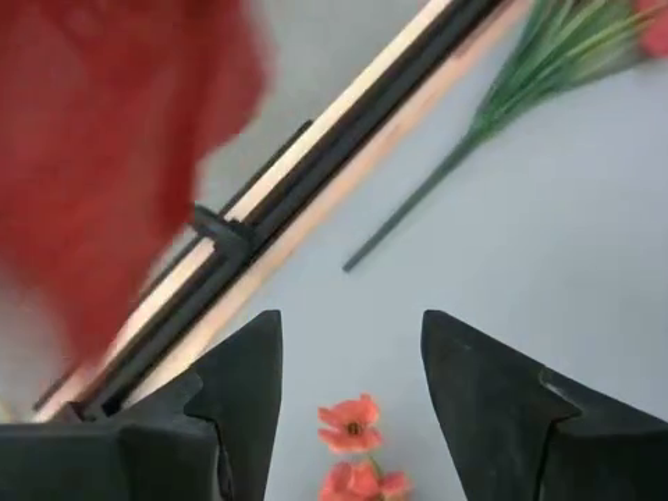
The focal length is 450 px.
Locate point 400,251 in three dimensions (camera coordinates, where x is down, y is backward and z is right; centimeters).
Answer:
(0.1, -29.9, 4.3)

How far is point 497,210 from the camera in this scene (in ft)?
0.95

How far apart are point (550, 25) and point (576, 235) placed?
0.471 ft

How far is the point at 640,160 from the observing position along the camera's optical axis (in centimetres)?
27.7

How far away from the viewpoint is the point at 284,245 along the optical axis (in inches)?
12.66

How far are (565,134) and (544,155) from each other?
1.9cm

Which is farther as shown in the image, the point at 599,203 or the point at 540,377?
the point at 599,203

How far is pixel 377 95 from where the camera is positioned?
0.33 meters

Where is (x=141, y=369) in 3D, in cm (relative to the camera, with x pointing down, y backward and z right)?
(8.7, -32.1, -14.1)

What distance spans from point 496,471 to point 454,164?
0.26 m

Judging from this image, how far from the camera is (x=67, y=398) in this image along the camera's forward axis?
0.33 metres

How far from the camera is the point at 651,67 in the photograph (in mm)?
293

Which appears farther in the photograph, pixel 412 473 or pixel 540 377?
pixel 412 473

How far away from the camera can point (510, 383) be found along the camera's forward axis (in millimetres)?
70

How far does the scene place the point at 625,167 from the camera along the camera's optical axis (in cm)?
27.8

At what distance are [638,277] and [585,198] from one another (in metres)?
0.05

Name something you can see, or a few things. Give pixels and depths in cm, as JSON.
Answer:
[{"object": "black frame rail", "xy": [277, 209], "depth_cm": 32.5}]
